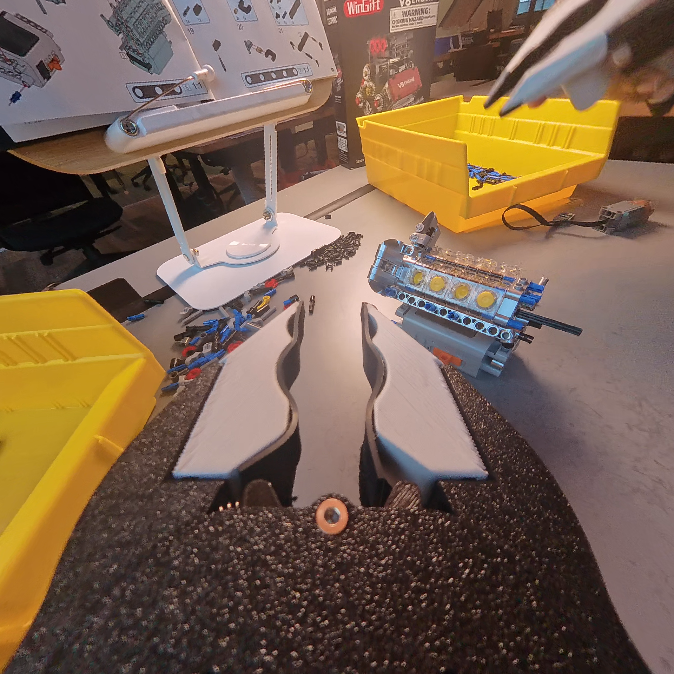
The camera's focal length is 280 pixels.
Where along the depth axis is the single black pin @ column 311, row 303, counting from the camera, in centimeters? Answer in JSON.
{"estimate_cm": 29.3}
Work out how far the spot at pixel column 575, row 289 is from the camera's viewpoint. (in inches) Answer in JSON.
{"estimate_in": 10.5}
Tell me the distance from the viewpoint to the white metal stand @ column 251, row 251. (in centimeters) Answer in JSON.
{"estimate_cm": 37.6}
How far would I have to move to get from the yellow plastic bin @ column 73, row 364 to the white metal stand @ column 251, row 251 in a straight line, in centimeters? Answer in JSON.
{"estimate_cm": 23.1}
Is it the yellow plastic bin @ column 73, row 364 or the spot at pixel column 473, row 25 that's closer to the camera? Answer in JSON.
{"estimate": "yellow plastic bin @ column 73, row 364"}
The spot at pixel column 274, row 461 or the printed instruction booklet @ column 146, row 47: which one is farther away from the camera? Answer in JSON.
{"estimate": "printed instruction booklet @ column 146, row 47"}
